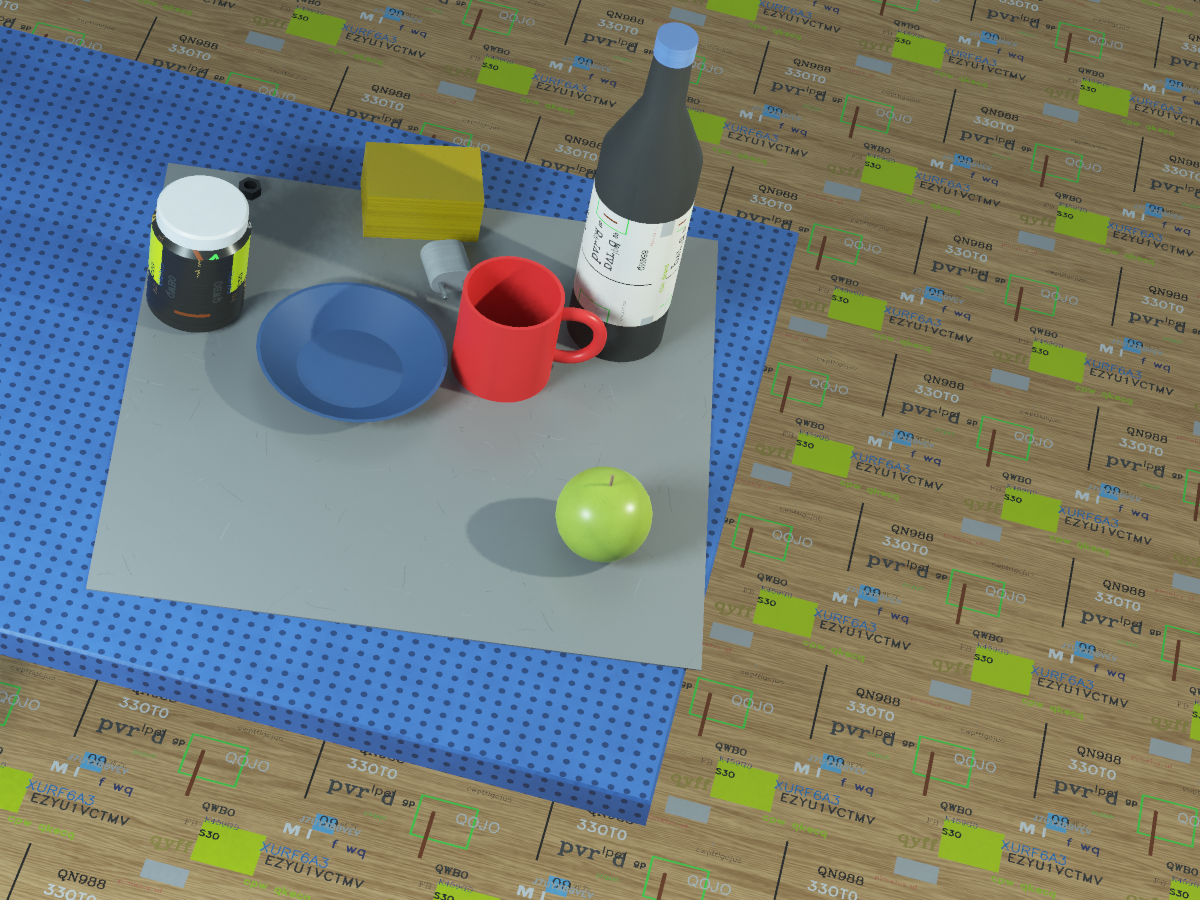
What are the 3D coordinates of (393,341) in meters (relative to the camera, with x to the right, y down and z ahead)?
(-0.157, -0.083, 2.693)

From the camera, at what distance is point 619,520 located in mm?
2539

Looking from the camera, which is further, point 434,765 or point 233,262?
point 233,262

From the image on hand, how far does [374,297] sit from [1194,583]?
1.266 meters

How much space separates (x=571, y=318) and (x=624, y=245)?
0.070m

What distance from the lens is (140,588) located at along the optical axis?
2505mm

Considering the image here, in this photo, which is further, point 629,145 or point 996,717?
point 996,717

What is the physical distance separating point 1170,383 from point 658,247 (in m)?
1.350

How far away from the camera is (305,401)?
262.6cm

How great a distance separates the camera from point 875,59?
413.7cm

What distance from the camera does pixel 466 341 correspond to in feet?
8.691

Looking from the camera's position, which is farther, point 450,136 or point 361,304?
point 450,136

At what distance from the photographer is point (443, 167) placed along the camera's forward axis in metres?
2.772

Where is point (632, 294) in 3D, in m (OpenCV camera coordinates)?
(0.024, -0.117, 2.666)

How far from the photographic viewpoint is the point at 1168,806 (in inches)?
136.17

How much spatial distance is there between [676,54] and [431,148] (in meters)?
0.329

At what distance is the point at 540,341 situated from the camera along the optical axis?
2.636m
